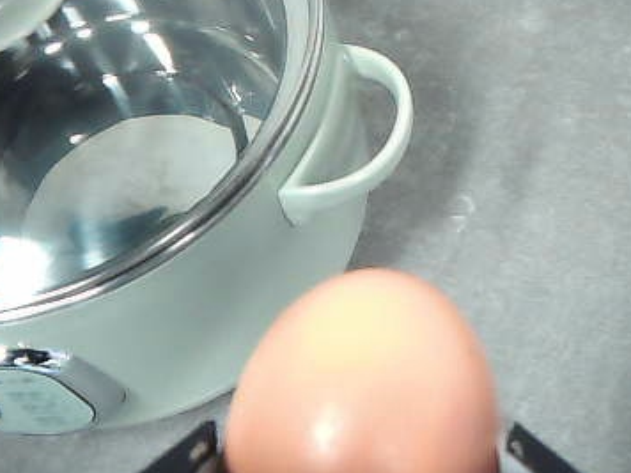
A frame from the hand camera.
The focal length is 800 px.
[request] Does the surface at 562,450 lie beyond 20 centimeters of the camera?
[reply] Yes.
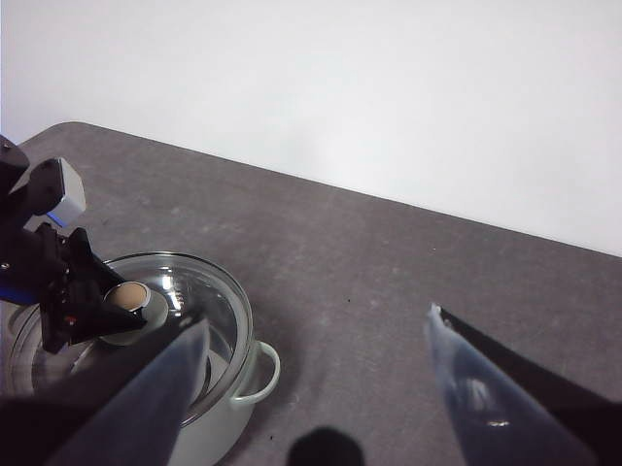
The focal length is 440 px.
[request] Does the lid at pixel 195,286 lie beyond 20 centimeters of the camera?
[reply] Yes.
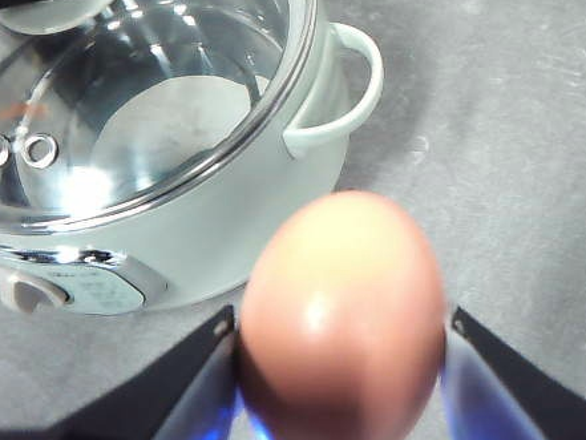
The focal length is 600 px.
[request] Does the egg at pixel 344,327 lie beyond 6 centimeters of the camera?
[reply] Yes.
